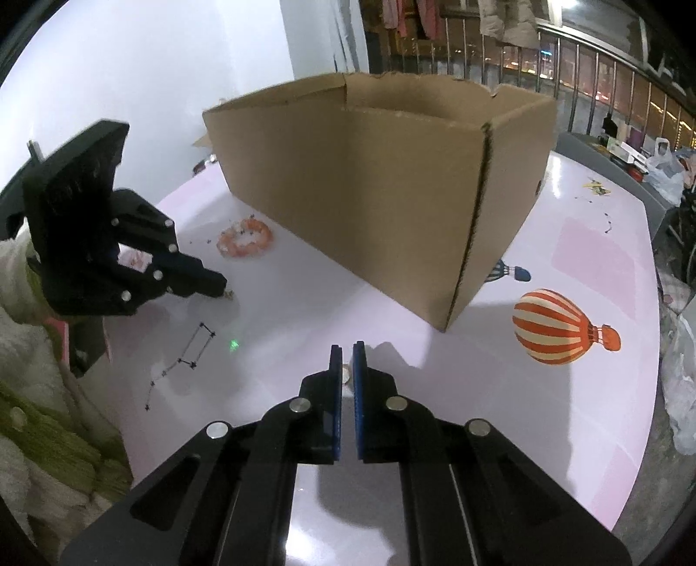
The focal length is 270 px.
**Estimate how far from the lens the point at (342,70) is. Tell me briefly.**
That's 105.3 centimetres.

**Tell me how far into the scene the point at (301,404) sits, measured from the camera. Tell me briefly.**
Depth: 7.8 centimetres.

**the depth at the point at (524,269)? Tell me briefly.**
It's roughly 16.6 centimetres from the lens.

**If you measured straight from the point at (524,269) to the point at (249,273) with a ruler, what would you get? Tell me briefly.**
They're about 21.0 centimetres apart.

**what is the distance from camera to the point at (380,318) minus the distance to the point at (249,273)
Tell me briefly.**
Estimated -4.2 centimetres.

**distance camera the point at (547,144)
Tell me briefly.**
I'd say 15.7 centimetres.

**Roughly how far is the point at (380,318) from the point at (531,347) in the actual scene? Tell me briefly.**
I get 9.6 centimetres.

